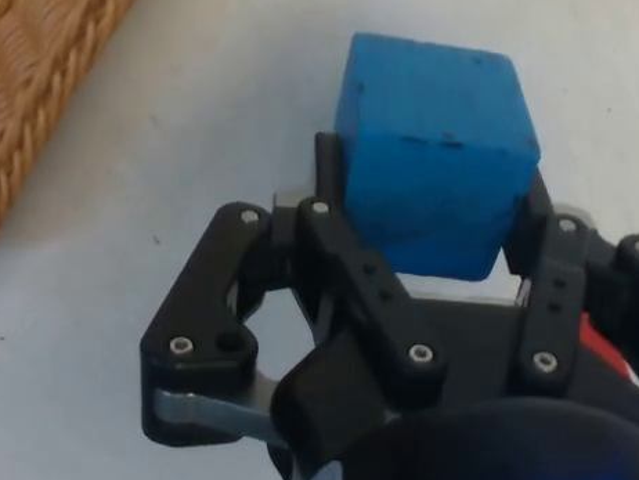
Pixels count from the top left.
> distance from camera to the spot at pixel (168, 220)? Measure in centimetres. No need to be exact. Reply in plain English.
The z-distance from the camera to the spot at pixel (168, 220) is 41 cm.
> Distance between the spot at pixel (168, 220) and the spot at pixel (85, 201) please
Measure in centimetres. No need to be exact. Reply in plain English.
The distance separating the spot at pixel (168, 220) and the spot at pixel (85, 201) is roughly 4 cm.
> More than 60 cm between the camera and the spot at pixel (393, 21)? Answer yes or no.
no
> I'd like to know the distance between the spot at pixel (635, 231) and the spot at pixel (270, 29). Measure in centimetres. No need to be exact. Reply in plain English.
The spot at pixel (635, 231) and the spot at pixel (270, 29) are 21 cm apart.
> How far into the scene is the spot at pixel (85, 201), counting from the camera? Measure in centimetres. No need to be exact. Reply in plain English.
In camera coordinates, the spot at pixel (85, 201) has a depth of 41 cm.
